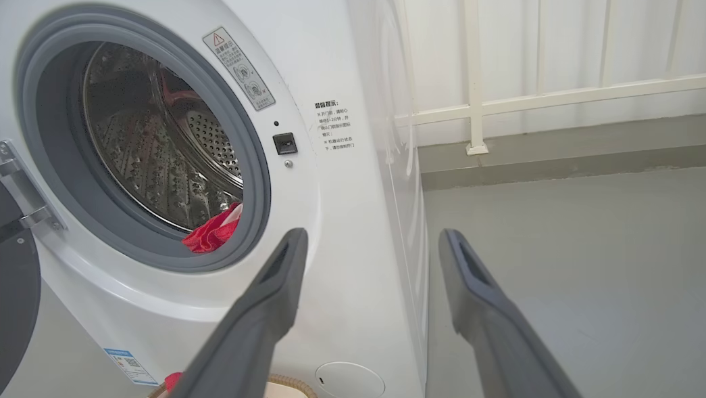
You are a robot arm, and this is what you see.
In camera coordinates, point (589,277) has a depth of 24.8 in.
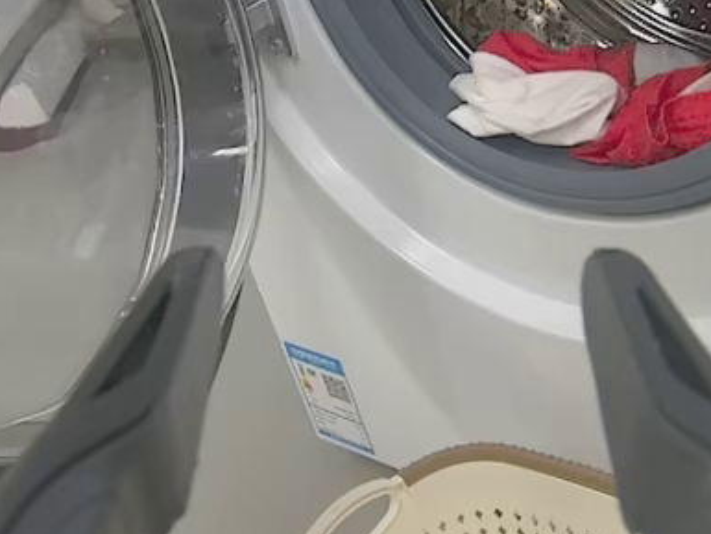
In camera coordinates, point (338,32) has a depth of 20.2 in.
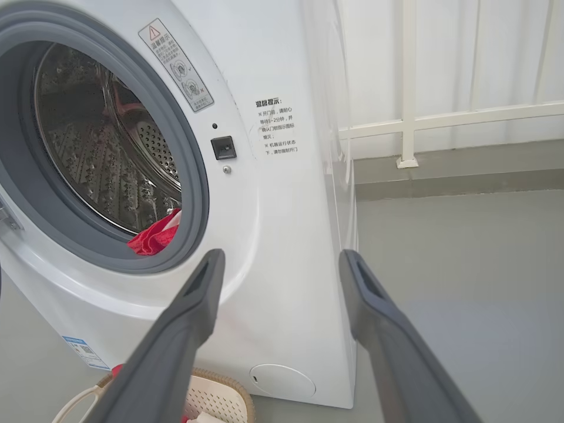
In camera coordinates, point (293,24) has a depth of 7.5 in.
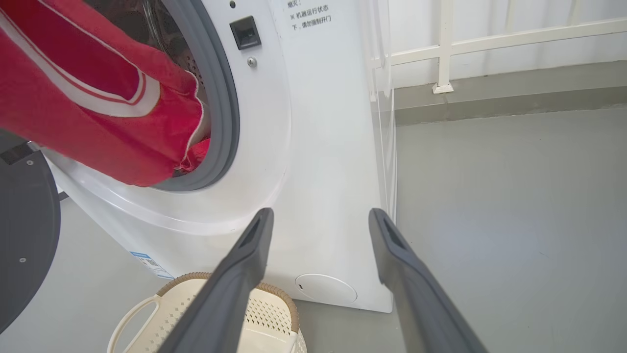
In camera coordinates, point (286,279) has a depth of 15.0 in.
